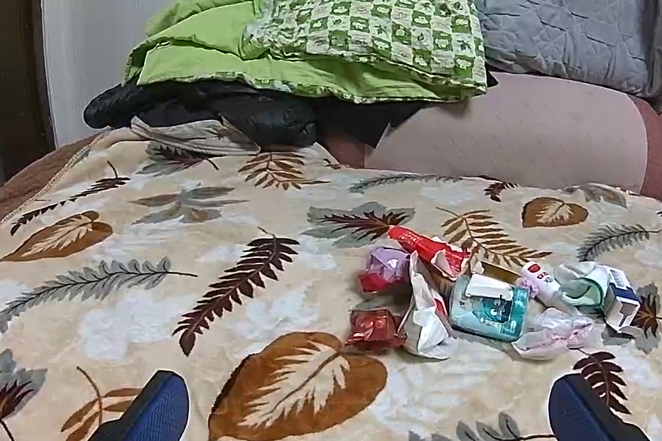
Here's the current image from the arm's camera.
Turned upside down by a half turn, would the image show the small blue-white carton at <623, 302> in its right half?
No

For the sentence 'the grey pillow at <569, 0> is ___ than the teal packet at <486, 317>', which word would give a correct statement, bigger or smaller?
Bigger

